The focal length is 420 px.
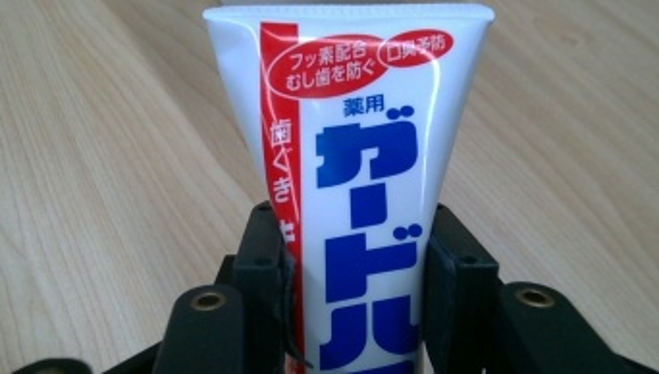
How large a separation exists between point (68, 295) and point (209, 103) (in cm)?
11.0

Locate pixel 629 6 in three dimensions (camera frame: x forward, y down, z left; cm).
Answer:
(26.4, -11.0, -18.2)

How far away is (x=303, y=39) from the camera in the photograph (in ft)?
0.232

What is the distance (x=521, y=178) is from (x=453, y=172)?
0.106 ft

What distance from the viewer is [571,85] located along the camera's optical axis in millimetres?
232

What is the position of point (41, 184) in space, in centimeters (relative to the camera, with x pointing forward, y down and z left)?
(18.8, -0.1, 13.3)

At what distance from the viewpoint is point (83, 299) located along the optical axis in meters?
0.165

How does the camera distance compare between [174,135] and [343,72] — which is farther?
[174,135]

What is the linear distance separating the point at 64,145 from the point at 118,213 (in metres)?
0.049

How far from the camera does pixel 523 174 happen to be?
0.668 ft

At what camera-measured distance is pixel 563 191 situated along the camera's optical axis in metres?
0.200

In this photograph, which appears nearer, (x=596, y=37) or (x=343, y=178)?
(x=343, y=178)

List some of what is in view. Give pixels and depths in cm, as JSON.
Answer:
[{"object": "toothpaste tube", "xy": [359, 191], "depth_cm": 7.7}]

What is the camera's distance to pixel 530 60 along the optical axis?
23.9 cm

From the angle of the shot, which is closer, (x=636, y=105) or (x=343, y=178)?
(x=343, y=178)

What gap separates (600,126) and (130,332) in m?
0.242

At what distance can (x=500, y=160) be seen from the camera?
0.207 metres

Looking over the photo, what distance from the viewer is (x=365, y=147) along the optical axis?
0.076 metres
